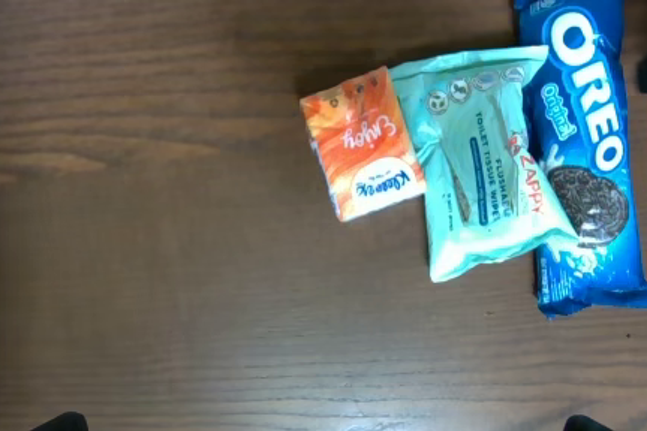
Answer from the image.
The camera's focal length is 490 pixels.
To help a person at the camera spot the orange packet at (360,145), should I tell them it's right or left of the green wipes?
Left.
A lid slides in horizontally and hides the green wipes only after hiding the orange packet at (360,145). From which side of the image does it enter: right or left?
Left.
